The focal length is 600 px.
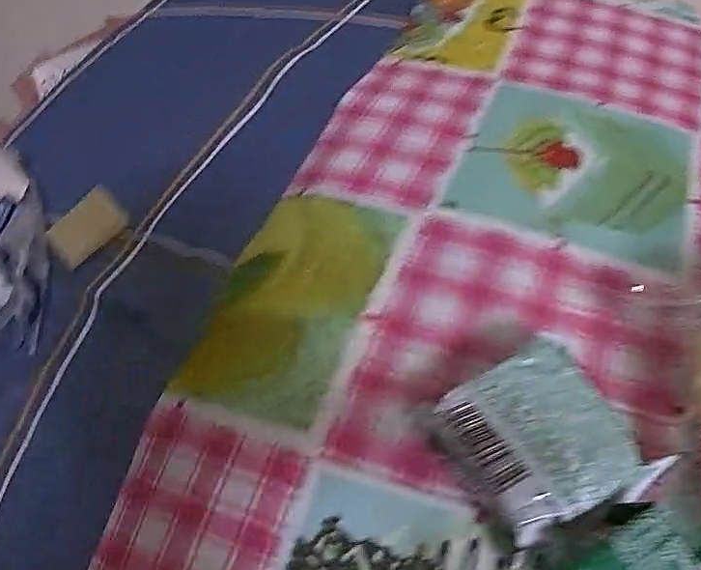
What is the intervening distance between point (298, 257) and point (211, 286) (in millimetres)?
41

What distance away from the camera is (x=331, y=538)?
19.1 cm

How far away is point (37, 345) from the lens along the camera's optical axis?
0.871 ft

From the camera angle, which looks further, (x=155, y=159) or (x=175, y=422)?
(x=155, y=159)

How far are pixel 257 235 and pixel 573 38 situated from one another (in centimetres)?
24.6

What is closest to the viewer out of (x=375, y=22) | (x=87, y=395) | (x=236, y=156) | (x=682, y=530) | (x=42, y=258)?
(x=682, y=530)

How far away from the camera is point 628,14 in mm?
366

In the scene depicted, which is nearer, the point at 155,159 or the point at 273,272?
the point at 273,272

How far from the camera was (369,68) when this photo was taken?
0.358 metres

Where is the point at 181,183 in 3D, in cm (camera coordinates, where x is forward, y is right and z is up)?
(31.5, -9.3, 5.9)

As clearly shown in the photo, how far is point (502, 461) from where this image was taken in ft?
0.565

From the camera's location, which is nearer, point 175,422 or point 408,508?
point 408,508

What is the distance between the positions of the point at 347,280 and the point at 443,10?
0.803ft

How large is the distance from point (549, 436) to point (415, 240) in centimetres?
11.7

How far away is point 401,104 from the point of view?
0.328 m

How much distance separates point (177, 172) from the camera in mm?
322

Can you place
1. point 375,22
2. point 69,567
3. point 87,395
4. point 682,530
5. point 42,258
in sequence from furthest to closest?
point 375,22, point 42,258, point 87,395, point 69,567, point 682,530

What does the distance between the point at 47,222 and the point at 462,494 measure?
279mm

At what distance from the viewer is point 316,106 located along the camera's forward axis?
33.8 cm

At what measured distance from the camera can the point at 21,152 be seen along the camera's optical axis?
376 mm

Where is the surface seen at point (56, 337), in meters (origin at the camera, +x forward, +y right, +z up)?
(0.266, -0.145, -0.017)

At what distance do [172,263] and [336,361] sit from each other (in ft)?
0.339

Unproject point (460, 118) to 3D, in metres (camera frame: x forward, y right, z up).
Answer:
(0.315, 0.056, 0.093)
